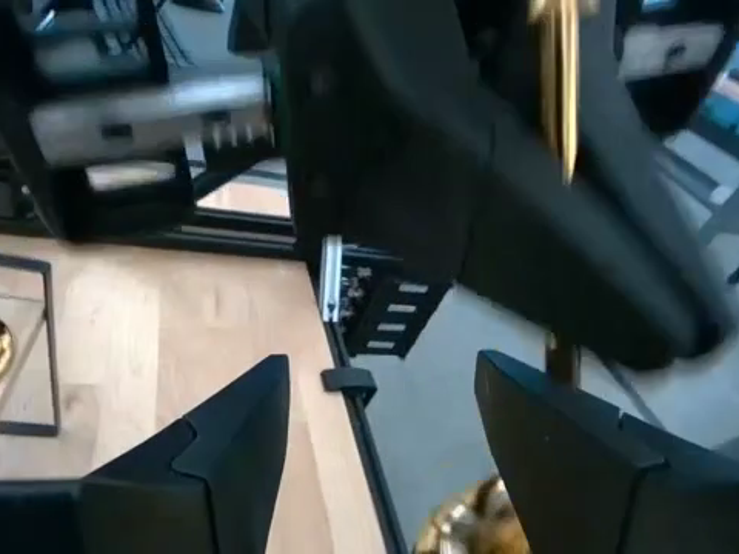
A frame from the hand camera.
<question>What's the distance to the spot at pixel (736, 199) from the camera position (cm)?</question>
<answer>~296.3 cm.</answer>
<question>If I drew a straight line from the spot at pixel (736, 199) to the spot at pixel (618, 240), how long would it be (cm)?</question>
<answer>~356.3 cm.</answer>
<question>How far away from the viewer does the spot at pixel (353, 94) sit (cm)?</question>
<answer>~9.7 cm.</answer>
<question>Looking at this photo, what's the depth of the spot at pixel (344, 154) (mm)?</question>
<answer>~108 mm.</answer>
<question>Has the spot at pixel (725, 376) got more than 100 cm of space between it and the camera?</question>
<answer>Yep.</answer>
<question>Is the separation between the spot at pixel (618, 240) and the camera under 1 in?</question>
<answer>Nope.</answer>
